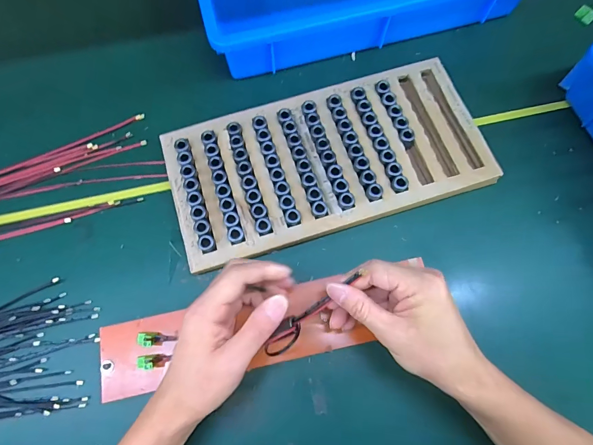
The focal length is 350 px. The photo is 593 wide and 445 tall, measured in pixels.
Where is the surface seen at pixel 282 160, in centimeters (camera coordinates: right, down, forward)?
(-1.7, -7.1, 39.9)

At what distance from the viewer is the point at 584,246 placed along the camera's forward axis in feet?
1.238

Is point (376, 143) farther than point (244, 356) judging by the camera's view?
Yes

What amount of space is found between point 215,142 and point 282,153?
0.078 metres

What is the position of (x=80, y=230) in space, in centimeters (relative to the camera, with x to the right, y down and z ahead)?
(-24.8, 1.0, 40.0)

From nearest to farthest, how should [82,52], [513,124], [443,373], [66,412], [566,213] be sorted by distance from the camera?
[443,373] → [66,412] → [566,213] → [513,124] → [82,52]

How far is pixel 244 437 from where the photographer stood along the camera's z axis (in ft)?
1.103

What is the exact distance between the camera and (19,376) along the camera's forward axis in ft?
1.137

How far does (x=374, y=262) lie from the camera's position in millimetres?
295

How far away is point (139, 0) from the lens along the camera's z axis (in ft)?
1.774

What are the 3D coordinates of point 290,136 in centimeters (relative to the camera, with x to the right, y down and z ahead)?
(-0.7, -10.0, 40.2)

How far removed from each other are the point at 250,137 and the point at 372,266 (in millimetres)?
211

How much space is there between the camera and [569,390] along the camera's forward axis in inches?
14.08

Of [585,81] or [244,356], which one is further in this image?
[585,81]

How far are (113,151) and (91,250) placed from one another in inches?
5.01

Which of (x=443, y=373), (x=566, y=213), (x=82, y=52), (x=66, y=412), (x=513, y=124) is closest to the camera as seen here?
(x=443, y=373)

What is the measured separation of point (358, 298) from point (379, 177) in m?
0.158

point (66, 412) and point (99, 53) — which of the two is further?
point (99, 53)

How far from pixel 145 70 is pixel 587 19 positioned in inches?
22.21

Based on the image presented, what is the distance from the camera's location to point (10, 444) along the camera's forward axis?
327mm

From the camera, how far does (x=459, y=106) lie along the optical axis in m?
0.421

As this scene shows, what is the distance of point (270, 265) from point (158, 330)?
0.150 metres

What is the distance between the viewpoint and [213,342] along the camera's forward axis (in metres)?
0.277
